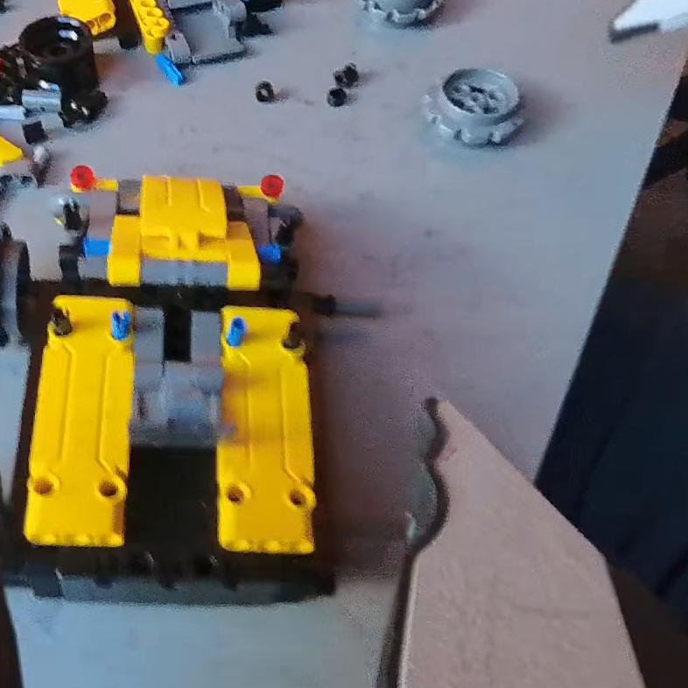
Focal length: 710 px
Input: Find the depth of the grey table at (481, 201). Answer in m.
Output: 0.300 m.
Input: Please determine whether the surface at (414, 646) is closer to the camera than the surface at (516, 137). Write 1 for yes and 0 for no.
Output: 1
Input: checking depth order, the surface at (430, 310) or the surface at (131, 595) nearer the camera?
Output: The surface at (131, 595).
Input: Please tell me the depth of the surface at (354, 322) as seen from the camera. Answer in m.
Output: 0.255 m.
